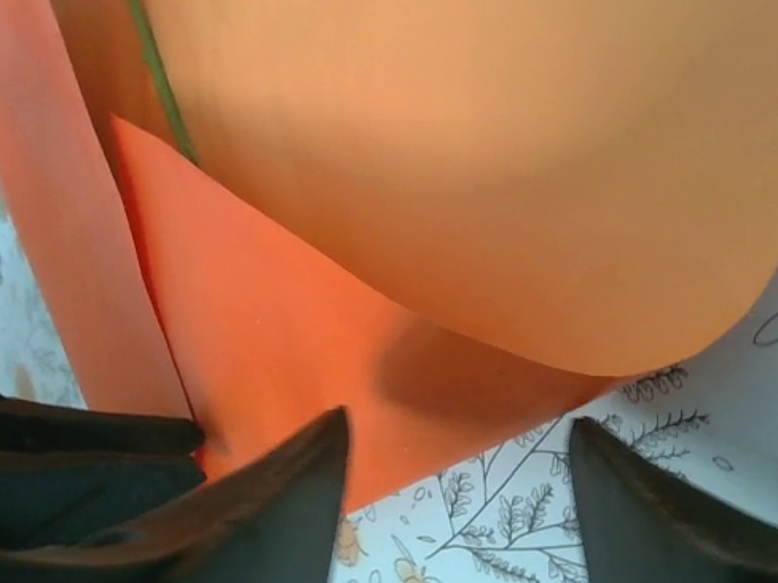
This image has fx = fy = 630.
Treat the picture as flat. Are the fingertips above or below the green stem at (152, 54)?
below
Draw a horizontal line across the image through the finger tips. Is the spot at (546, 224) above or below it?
above
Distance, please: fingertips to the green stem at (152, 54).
0.227 meters
